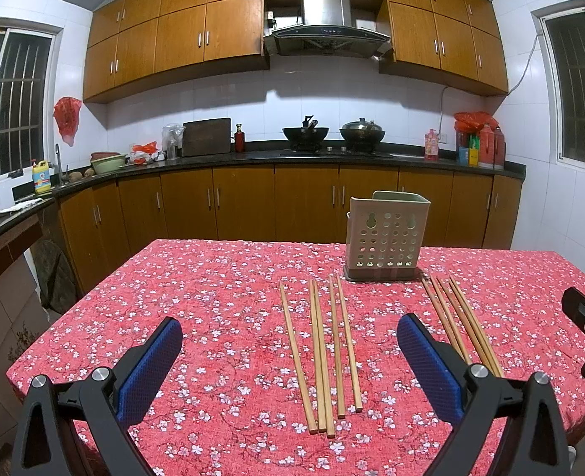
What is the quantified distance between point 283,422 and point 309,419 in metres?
0.024

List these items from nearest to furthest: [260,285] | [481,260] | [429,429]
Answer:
[429,429], [260,285], [481,260]

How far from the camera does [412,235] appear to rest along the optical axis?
39.6 cm

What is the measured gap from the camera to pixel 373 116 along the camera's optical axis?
185.5 centimetres

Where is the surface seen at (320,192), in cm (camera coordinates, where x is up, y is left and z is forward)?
(27.0, -16.6, 152.1)

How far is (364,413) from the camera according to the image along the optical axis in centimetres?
19.5

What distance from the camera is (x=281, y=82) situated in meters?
1.788

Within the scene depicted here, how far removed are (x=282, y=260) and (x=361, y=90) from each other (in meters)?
1.865

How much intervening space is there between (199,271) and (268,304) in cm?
17.0

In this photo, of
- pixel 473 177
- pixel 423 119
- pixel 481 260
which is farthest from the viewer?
pixel 423 119

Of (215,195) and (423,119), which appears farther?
(423,119)

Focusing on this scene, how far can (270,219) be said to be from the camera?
1588 mm

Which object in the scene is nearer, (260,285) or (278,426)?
(278,426)

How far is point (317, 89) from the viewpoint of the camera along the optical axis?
1803 mm

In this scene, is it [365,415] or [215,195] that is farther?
[215,195]

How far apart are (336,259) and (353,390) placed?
306 mm

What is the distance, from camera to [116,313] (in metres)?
0.321

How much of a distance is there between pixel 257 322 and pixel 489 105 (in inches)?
105.20

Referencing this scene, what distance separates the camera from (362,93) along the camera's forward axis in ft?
5.883

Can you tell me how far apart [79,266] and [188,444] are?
5.022 feet

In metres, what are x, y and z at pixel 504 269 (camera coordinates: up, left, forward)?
(-0.069, -0.484, 0.440)

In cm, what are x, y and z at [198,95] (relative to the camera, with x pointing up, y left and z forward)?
(119.3, 78.0, 182.3)

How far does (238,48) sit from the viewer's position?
1373 mm
